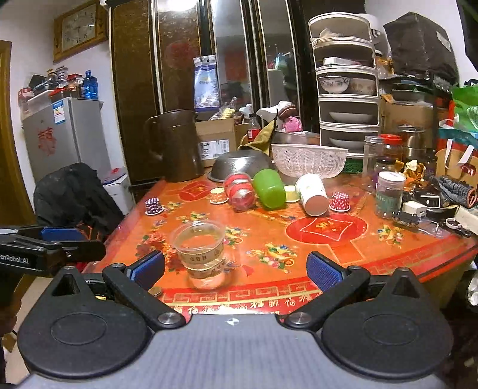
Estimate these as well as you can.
Q1. Does the green cup at (268, 184) measure less than 43 mm in width?
Options: Yes | No
A1. No

Q2. Camera directions only: what left/right, up/down and forward/back move takes the white paper cup at (309, 187) to the green cup at (268, 184)?
Options: right by 80 mm, up by 8 mm, forward by 44 mm | left by 80 mm, up by 8 mm, forward by 44 mm
A2. left by 80 mm, up by 8 mm, forward by 44 mm

